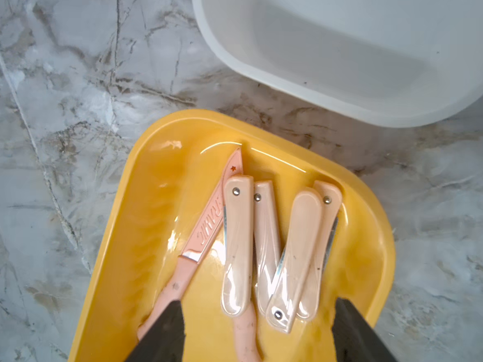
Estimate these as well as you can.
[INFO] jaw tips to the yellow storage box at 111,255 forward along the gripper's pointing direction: 7.5 centimeters
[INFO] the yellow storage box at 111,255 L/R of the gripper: Left
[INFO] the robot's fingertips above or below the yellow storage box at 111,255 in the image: Below
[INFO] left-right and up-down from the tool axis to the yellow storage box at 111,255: Left by 10.1 centimeters and down by 4.9 centimeters
